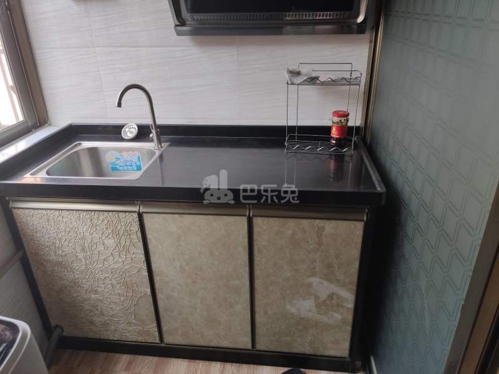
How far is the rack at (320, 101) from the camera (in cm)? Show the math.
Endpoints: (323, 62), (323, 153)
True size ≈ 35.0 cm
Size in pixels = 153 − 62 = 91 px
Focal length ≈ 370 px
Distance from the camera = focal length × true size ÷ size in pixels = 370 × 35.0 ÷ 91 = 142.3 cm
